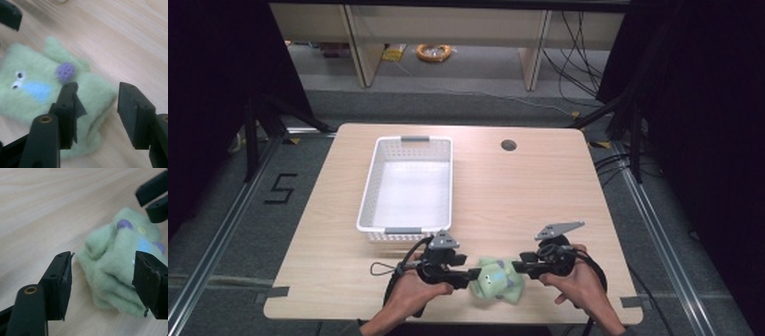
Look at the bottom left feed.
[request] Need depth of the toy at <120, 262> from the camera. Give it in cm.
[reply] Approx. 11.9cm.
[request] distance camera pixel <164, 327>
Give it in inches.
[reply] Approx. 6.1in.
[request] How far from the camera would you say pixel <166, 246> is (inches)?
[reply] Approx. 8.5in.
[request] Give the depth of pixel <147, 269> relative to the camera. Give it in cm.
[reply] Approx. 7.8cm.
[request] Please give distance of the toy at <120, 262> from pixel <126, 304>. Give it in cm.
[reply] Approx. 4.1cm.
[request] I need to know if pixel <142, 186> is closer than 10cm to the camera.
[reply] Nope.
